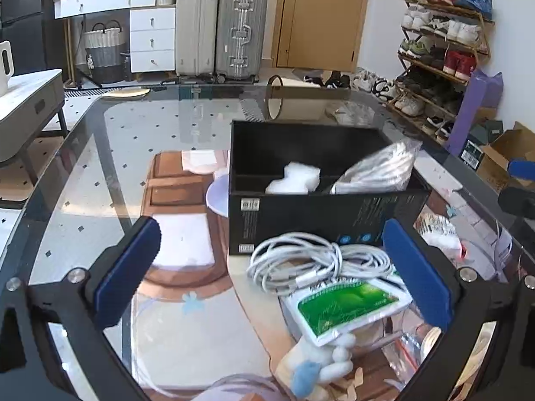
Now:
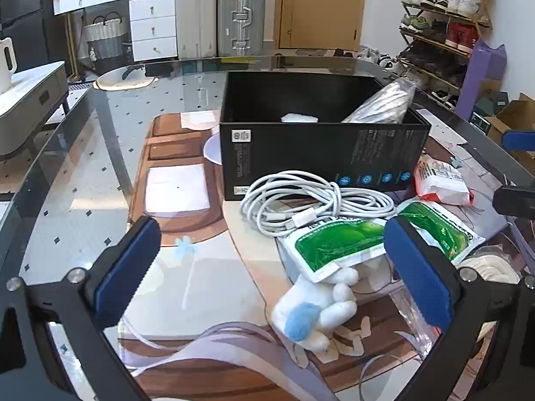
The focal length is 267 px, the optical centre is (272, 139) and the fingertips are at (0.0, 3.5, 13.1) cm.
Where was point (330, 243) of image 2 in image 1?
[331, 308]
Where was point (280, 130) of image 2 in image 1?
[288, 200]
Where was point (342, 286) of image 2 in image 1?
[342, 349]
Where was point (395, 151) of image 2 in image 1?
[396, 213]
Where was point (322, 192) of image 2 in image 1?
[324, 256]
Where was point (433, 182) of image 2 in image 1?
[429, 240]
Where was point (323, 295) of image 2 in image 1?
[323, 355]
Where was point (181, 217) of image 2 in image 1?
[186, 271]
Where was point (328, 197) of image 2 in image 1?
[329, 260]
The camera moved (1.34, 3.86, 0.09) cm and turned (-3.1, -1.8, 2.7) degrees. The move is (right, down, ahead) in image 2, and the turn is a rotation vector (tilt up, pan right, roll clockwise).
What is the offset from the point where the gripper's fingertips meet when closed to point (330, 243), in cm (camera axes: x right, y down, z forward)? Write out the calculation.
Same point in image 1: (331, 308)
Lens distortion: too large to triangulate
Depth by eye ~ 15.4 cm
Right of the camera ~ 3.6 cm
Down from the camera ~ 6.4 cm
Offset = (right, down, depth) - fingertips = (3.6, 6.4, 15.4) - (0.0, 3.5, 13.1) = (3.6, 2.9, 2.3) cm
Between the fingers? no
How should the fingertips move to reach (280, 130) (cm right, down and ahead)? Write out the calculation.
Same point in image 1: (288, 200)
Lens distortion: small
With the camera's turn undone = (288, 200) rotated by (3.1, 1.8, -2.7) degrees = (299, 184)
Shift in y = 184 - 130 = 54 px
Pixels from centre = 184 - 139 = 45 px
Depth = (focal length * move down - pixels from centre * move ahead) / shift = (267 * 3.86 - 45 * 0.09) / 54 = (1030.62 - 4.05) / 54 = 1026.57 / 54 = 19.0 cm
Right of the camera = (x - centre x) * depth / focal length = (280 - 272) * 19.0 / 267 = 0.6 cm
Down from the camera = (y - centre y) * depth / focal length = (130 - 139) * 19.0 / 267 = -0.6 cm
Offset = (right, down, depth) - fingertips = (0.6, -0.6, 19.0) - (0.0, 3.5, 13.1) = (0.6, -4.1, 5.9) cm
Between the fingers? no
